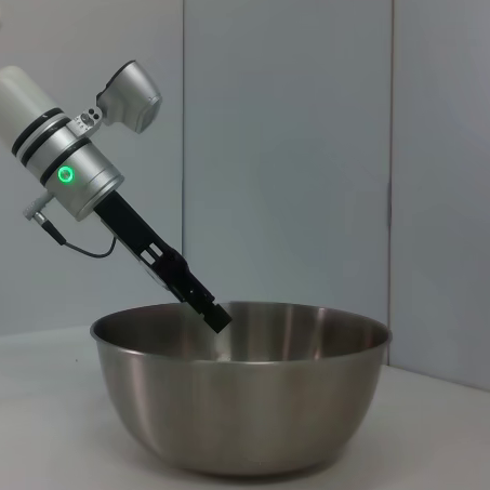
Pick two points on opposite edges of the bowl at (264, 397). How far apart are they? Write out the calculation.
True size ≈ 18.7 cm
Edge pixels: (107, 388), (374, 388)
Size in the image = 374 - 107 = 267 px
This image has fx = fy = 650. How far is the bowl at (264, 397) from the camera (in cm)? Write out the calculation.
Distance = focal length · true size / size in the image = 650 · 18.7 / 267 = 45.5 cm
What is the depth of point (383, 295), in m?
0.721
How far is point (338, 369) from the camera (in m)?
0.422
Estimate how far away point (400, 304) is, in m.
0.703
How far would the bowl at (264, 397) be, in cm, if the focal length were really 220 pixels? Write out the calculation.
Distance = focal length · true size / size in the image = 220 · 18.7 / 267 = 15.4 cm
